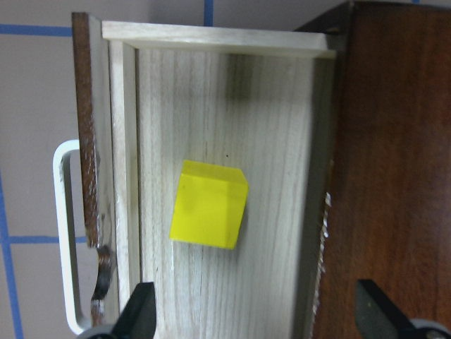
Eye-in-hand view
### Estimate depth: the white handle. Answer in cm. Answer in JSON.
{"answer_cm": 27.1}

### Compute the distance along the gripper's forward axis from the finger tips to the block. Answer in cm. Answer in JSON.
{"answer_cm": 7.2}

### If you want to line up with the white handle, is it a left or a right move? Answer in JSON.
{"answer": "left"}

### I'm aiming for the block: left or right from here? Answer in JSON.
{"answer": "left"}

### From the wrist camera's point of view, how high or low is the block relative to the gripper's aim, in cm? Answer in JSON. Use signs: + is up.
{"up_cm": 3.4}

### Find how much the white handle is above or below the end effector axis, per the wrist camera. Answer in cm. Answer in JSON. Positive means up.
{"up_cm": -8.1}

